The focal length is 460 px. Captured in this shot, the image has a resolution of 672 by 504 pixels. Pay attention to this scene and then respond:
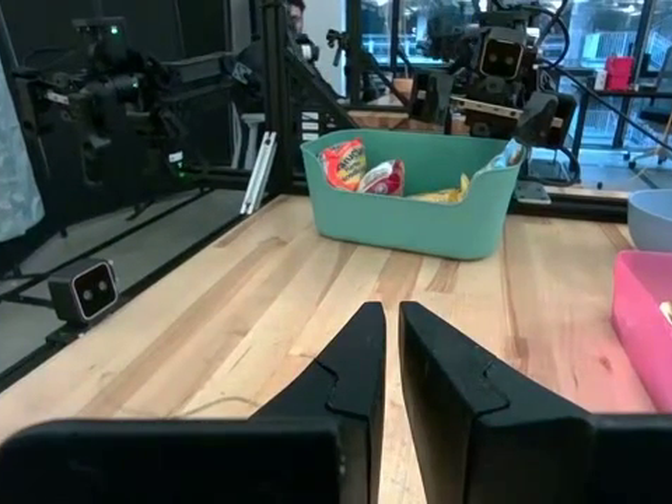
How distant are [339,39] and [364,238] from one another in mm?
2271

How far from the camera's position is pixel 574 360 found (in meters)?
0.37

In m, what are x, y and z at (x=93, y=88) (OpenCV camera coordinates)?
(-0.361, -0.243, 0.689)

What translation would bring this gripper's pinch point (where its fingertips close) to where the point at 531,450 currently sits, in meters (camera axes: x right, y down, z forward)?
(0.005, 0.004, -0.061)

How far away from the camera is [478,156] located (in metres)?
0.65

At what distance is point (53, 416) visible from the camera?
32.6 cm

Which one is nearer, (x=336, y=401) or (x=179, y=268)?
(x=336, y=401)

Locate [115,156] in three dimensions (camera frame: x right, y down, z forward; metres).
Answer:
(-0.396, -0.173, 0.835)

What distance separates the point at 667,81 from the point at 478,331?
15.291 ft

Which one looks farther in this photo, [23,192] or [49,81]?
[23,192]

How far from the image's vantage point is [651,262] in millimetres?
402

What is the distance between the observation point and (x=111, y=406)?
33.5 centimetres

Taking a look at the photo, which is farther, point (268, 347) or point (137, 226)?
point (137, 226)

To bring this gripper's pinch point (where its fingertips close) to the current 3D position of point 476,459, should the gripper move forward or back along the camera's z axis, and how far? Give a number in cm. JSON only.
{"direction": "back", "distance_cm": 4.5}

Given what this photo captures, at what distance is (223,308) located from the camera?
0.46 meters

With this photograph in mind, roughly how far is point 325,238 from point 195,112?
1.489 feet

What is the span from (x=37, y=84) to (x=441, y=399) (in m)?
0.80

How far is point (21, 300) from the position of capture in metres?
2.19

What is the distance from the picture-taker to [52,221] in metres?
2.82

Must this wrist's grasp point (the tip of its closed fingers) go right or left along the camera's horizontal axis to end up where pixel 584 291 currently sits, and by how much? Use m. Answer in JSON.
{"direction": "right", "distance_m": 0.250}

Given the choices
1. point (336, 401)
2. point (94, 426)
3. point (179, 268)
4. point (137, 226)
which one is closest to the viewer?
point (94, 426)

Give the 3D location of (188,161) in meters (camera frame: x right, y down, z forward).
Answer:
(-0.287, -0.176, 0.902)

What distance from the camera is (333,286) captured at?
49.6 centimetres

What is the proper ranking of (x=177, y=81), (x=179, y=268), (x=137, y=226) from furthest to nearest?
(x=137, y=226) > (x=177, y=81) > (x=179, y=268)

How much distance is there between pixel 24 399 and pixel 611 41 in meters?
4.72

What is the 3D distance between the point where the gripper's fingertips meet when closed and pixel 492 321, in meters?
0.35

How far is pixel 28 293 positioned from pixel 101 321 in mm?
2214
